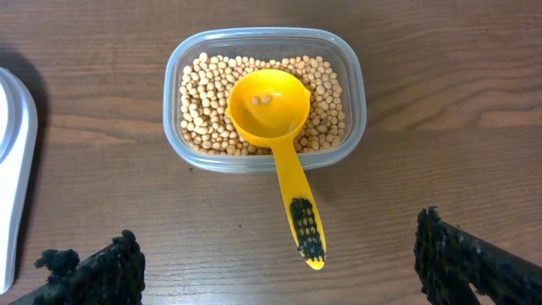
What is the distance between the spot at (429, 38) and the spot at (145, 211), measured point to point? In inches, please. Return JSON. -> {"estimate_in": 14.9}
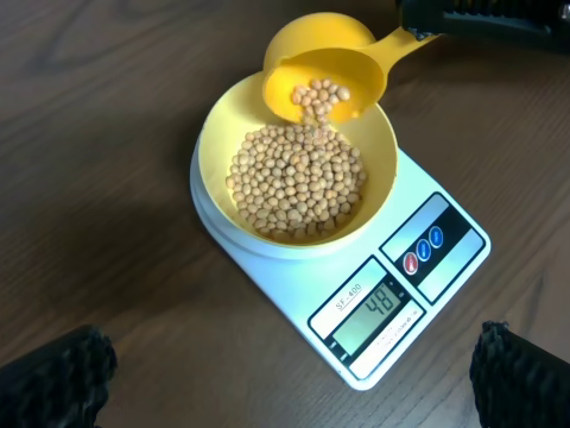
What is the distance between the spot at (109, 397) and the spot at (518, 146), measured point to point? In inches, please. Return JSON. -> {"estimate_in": 15.0}
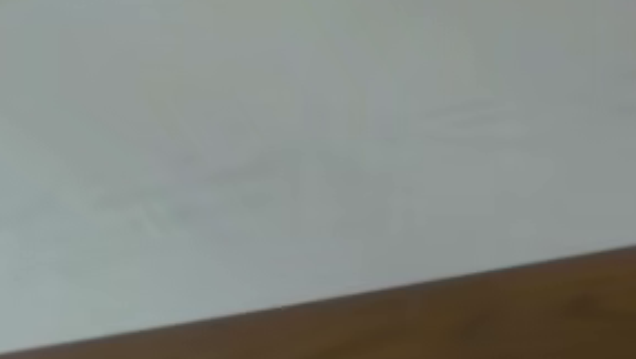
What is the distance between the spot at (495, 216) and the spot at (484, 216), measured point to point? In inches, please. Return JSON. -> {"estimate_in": 0.4}
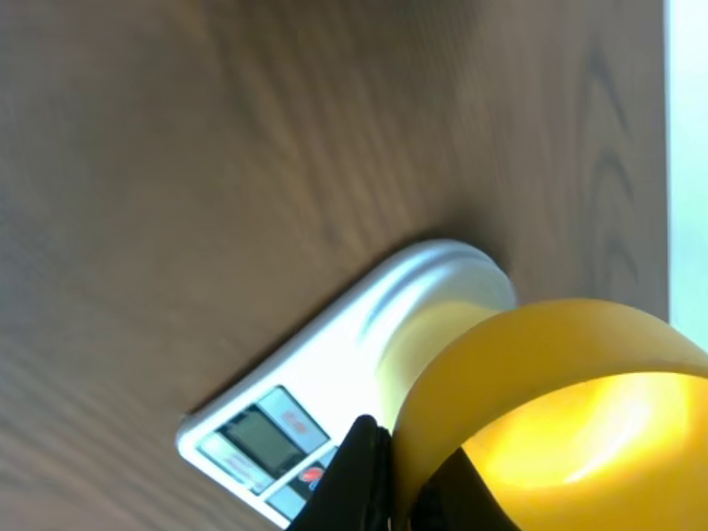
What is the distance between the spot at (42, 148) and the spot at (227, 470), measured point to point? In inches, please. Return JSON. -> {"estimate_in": 7.4}
